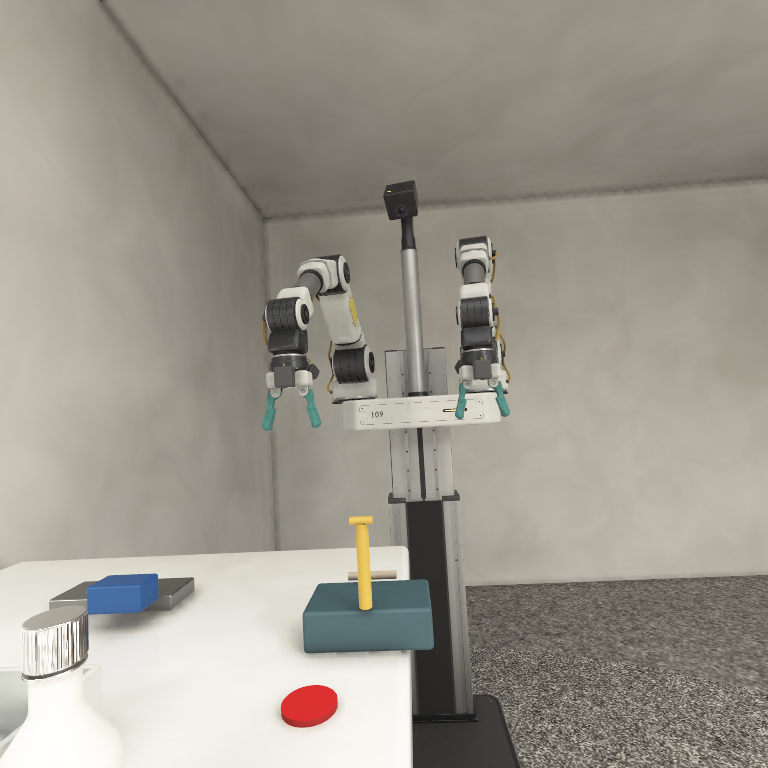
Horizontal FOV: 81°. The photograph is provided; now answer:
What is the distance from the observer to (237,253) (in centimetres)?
266.0

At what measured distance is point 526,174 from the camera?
280.0 cm

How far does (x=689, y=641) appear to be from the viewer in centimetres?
215.4

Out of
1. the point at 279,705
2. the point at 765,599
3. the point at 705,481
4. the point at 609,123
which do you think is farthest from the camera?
the point at 705,481

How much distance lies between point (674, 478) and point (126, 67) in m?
3.583

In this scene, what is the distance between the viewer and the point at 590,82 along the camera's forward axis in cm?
202.5

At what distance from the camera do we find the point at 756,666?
1.928m

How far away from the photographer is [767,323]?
116.87 inches

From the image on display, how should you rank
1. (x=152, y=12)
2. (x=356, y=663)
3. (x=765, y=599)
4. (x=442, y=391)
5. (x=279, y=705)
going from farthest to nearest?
(x=765, y=599)
(x=152, y=12)
(x=442, y=391)
(x=356, y=663)
(x=279, y=705)

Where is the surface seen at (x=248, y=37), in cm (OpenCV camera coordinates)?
(-50.7, -129.7, 168.6)

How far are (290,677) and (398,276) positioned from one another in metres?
2.831

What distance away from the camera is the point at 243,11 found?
62.12 inches

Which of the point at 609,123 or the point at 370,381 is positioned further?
the point at 609,123

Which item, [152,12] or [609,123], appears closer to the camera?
[152,12]

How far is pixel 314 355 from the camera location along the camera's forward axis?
10.208 ft

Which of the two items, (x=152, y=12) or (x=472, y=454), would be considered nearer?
(x=152, y=12)

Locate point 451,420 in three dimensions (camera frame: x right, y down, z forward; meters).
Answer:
(0.172, 0.093, 1.144)

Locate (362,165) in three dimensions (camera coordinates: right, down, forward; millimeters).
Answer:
(-124, -1259, 2595)

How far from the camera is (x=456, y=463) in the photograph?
3.016m

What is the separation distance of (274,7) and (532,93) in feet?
3.873

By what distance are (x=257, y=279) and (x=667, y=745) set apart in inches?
118.97

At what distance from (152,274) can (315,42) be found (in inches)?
42.79

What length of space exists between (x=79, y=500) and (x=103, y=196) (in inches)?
37.84
